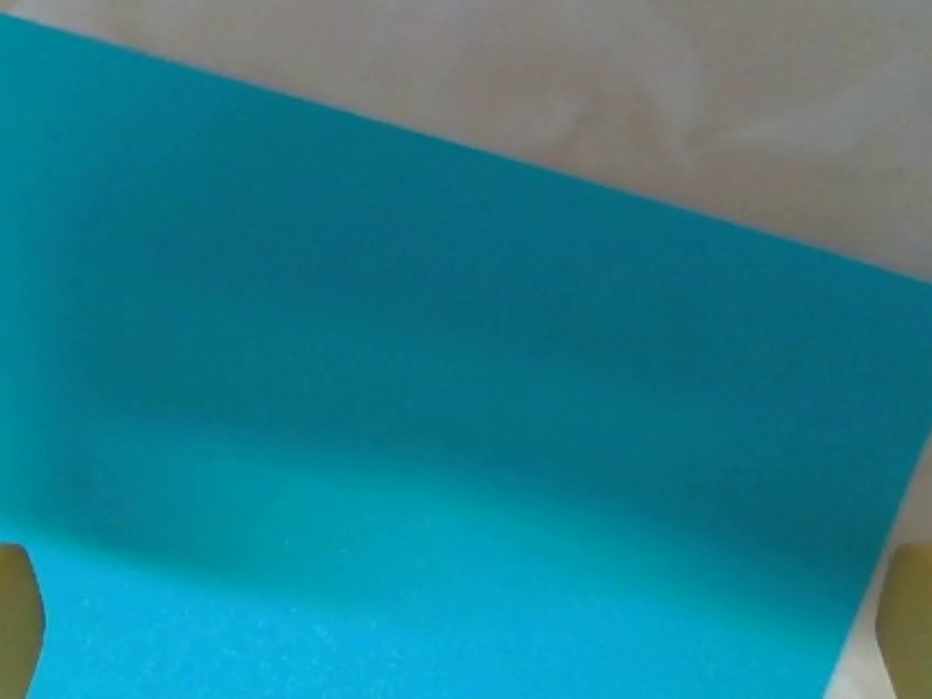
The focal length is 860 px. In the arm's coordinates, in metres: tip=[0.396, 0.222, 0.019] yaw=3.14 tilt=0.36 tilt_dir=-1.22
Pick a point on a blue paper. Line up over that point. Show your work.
Blue paper: at (404, 453)
Going straight down, the gripper lands at: (472, 549)
Offset right in the picture ~ -0.008 m
Offset up in the picture ~ 0.012 m
Picture right, in the arm's axes = (cos(yaw), sin(yaw)) = (cos(3.14), sin(3.14)) = (-1.000, 0.002)
Picture up, in the arm's axes = (-sin(yaw), cos(yaw)) = (-0.002, -1.000)
Move = offset right * picture right + offset up * picture up = -0.008 * (-1.000, 0.002) + 0.012 * (-0.002, -1.000) = (0.008, -0.012) m
New position = tip + move = (0.396, 0.222) + (0.008, -0.012) = (0.404, 0.210) m
Distance to move = sqrt(0.008**2 + (-0.012)**2) = 0.014 m
Lined up before the move (within 0.02 m)? 0.014 < 0.02, so yes
